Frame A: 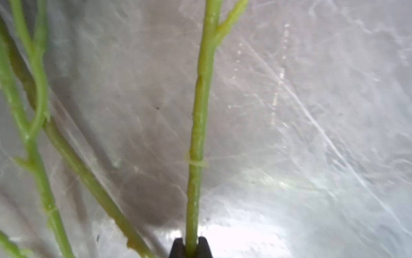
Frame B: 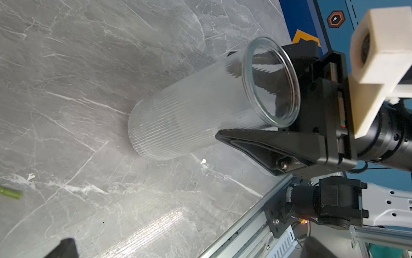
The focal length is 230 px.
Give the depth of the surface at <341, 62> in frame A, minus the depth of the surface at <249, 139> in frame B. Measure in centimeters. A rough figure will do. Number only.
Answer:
-9
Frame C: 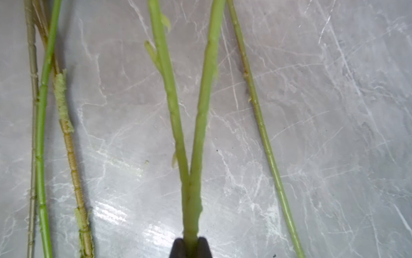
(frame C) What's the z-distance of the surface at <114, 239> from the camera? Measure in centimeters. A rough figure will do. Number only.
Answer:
19
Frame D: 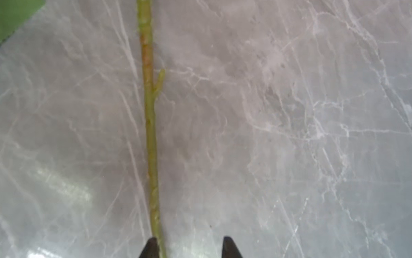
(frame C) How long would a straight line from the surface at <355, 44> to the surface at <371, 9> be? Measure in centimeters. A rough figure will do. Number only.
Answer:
3
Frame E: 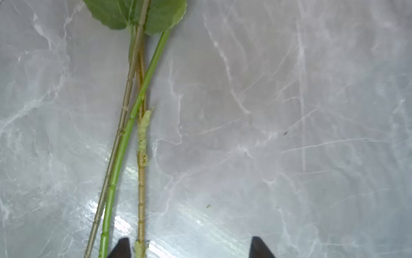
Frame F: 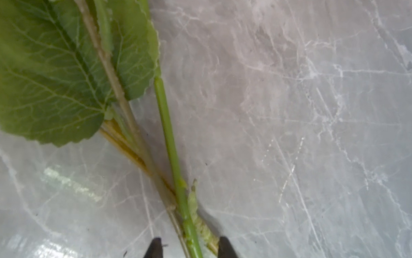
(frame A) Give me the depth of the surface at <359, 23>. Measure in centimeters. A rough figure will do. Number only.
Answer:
10
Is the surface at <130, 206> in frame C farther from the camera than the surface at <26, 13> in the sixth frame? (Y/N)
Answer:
Y
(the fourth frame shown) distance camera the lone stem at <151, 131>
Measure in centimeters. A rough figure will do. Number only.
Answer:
12
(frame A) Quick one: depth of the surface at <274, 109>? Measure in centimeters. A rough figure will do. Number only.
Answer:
10
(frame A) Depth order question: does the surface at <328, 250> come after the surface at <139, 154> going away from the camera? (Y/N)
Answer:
Y
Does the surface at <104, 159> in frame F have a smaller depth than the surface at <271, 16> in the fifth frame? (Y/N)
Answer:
Y
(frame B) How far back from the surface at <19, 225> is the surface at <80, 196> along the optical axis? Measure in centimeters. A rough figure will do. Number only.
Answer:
4
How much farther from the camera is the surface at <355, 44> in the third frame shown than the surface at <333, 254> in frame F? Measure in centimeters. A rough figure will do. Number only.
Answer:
5
